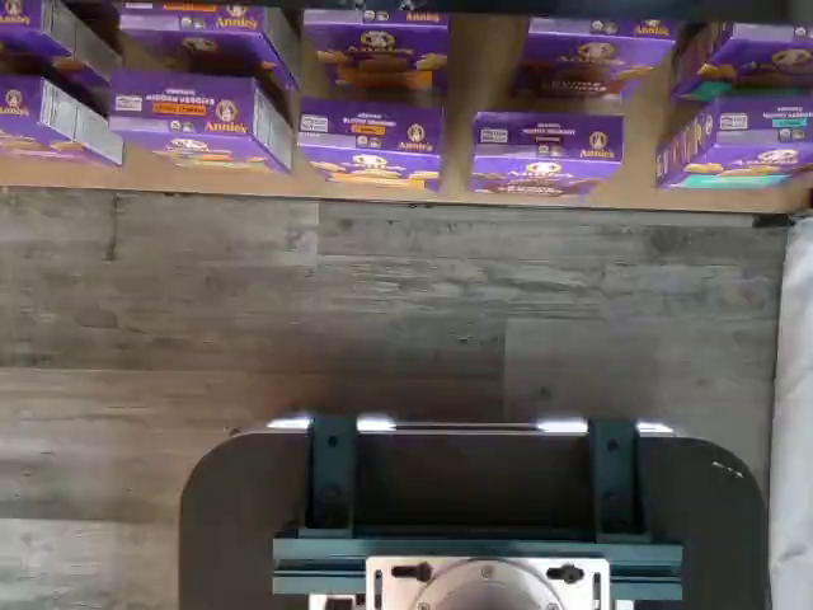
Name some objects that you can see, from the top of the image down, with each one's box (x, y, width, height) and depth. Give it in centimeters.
- purple cracker box: [121, 3, 179, 86], 74.3 cm
- purple cracker box: [304, 9, 144, 81], 78.4 cm
- purple cracker box: [513, 18, 163, 79], 77.3 cm
- purple cracker box: [673, 23, 140, 79], 76.5 cm
- purple cracker box: [109, 70, 184, 102], 72.2 cm
- purple cracker box: [0, 75, 123, 90], 73.0 cm
- purple cracker box: [655, 95, 158, 93], 71.7 cm
- purple cracker box: [299, 98, 143, 93], 72.3 cm
- purple cracker box: [471, 112, 153, 85], 71.9 cm

